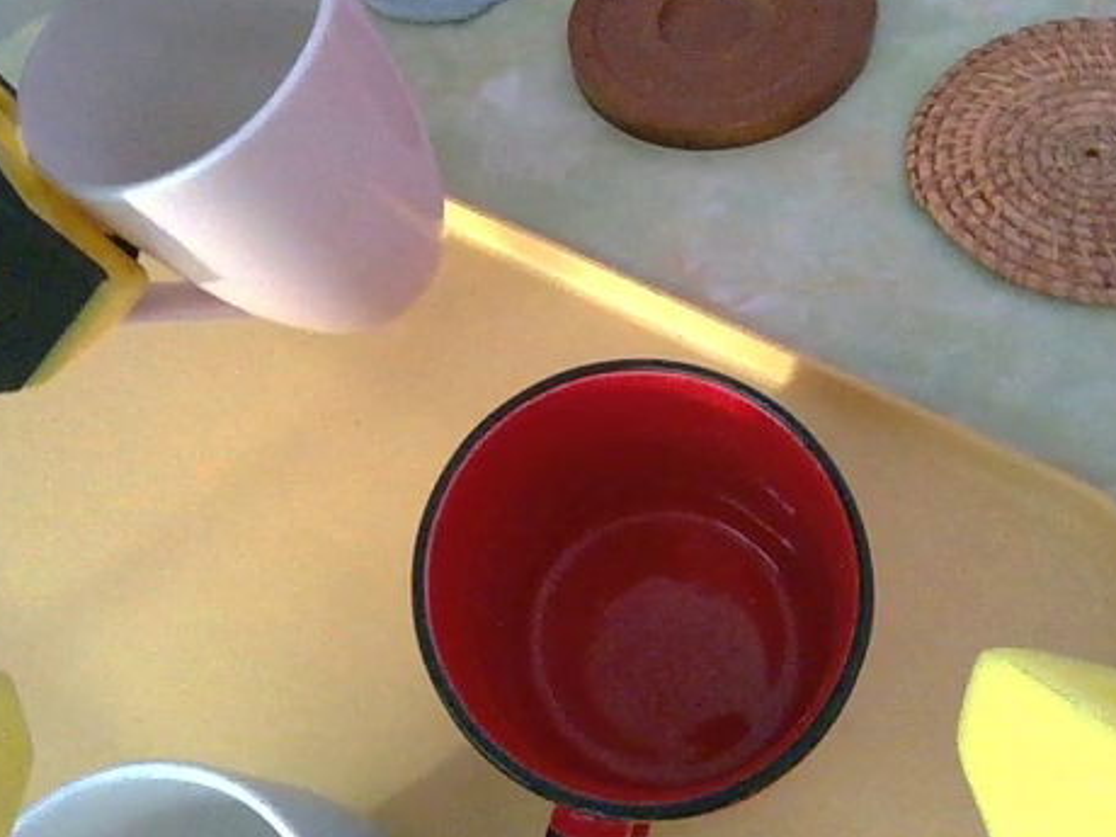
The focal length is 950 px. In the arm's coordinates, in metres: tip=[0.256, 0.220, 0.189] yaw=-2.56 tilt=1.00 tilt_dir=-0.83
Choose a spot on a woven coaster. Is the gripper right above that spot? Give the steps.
Woven coaster: at (1075, 151)
Going straight down, the gripper lands at: (619, 789)
Offset right in the picture ≈ 0.148 m
Offset up in the picture ≈ 0.178 m
Picture right, in the arm's axes = (cos(yaw), sin(yaw)) = (cos(-2.56), sin(-2.56)) = (-0.836, -0.549)
Picture up, in the arm's axes = (-sin(yaw), cos(yaw)) = (0.549, -0.836)
Move = offset right × picture right + offset up × picture up = 0.148 × (-0.836, -0.549) + 0.178 × (0.549, -0.836) = (-0.026, -0.230) m
Target = tip + move = (0.256, 0.220) + (-0.026, -0.230) = (0.230, -0.010) m
Distance to move = √((-0.026)² + (-0.230)²) = 0.231 m
Lined up (within 0.02 m)? 0.231 ≥ 0.02, so no
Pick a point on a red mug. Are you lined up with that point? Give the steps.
Red mug: at (644, 566)
Going straight down, the gripper lands at: (619, 789)
Offset right in the picture ≈ 0.002 m
Offset up in the picture ≈ 0.062 m
Picture right, in the arm's axes = (cos(yaw), sin(yaw)) = (cos(-2.56), sin(-2.56)) = (-0.836, -0.549)
Picture up, in the arm's axes = (-sin(yaw), cos(yaw)) = (0.549, -0.836)
Move = offset right × picture right + offset up × picture up = 0.002 × (-0.836, -0.549) + 0.062 × (0.549, -0.836) = (0.032, -0.053) m
Target = tip + move = (0.256, 0.220) + (0.032, -0.053) = (0.288, 0.167) m
Distance to move = √(0.032² + (-0.053)²) = 0.062 m
Lined up (within 0.02 m)? 0.062 ≥ 0.02, so no
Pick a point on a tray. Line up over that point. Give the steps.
Tray: at (163, 534)
Going straight down, the gripper lands at: (619, 789)
Offset right in the picture ≈ -0.153 m
Offset up in the picture ≈ 0.090 m
Picture right, in the arm's axes = (cos(yaw), sin(yaw)) = (cos(-2.56), sin(-2.56)) = (-0.836, -0.549)
Picture up, in the arm's axes = (-sin(yaw), cos(yaw)) = (0.549, -0.836)
Move = offset right × picture right + offset up × picture up = -0.153 × (-0.836, -0.549) + 0.090 × (0.549, -0.836) = (0.177, 0.009) m
Target = tip + move = (0.256, 0.220) + (0.177, 0.009) = (0.433, 0.229) m
Distance to move = √(0.177² + 0.009²) = 0.177 m
Lined up before moving (within 0.02 m)? 0.177 ≥ 0.02, so no
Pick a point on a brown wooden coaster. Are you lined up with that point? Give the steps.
Brown wooden coaster: at (724, 25)
Going straight down, the gripper lands at: (619, 789)
Offset right in the picture ≈ 0.054 m
Offset up in the picture ≈ 0.257 m
Picture right, in the arm's axes = (cos(yaw), sin(yaw)) = (cos(-2.56), sin(-2.56)) = (-0.836, -0.549)
Picture up, in the arm's axes = (-sin(yaw), cos(yaw)) = (0.549, -0.836)
Move = offset right × picture right + offset up × picture up = 0.054 × (-0.836, -0.549) + 0.257 × (0.549, -0.836) = (0.096, -0.244) m
Target = tip + move = (0.256, 0.220) + (0.096, -0.244) = (0.352, -0.024) m
Distance to move = √(0.096² + (-0.244)²) = 0.262 m
Lined up (within 0.02 m)? 0.262 ≥ 0.02, so no
